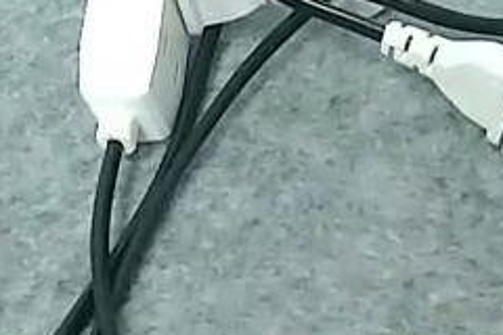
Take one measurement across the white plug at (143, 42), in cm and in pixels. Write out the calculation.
True size ≈ 2.9 cm
Edges: (82, 37), (187, 46)
Size in pixels = √((187 − 82)² + (46 − 37)²) = 105 px
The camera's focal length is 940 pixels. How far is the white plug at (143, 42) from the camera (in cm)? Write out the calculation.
Distance = focal length × true size / size in pixels = 940 × 2.9 / 105 = 26.0 cm
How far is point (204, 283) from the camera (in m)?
0.230
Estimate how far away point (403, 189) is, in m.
0.238
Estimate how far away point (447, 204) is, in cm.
23.4
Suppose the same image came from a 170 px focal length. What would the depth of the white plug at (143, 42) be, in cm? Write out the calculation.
Distance = focal length × true size / size in pixels = 170 × 2.9 / 105 = 4.7 cm
